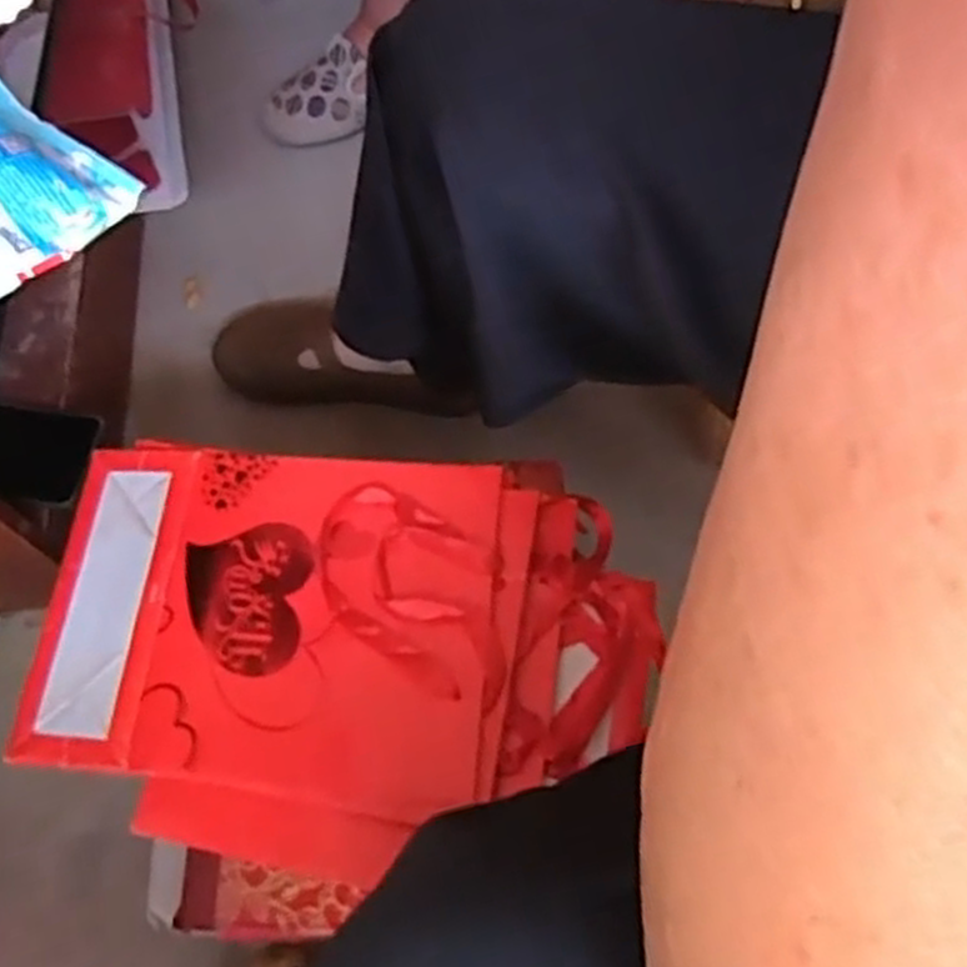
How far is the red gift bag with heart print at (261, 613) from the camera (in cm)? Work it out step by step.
Edge pixels: (43, 635), (514, 635)
True span ≈ 26.9 cm
Span in the image = 514 − 43 = 471 px
Focal length ≈ 960 px
Depth = focal length × true span / span in the image = 960 × 26.9 / 471 = 54.8 cm
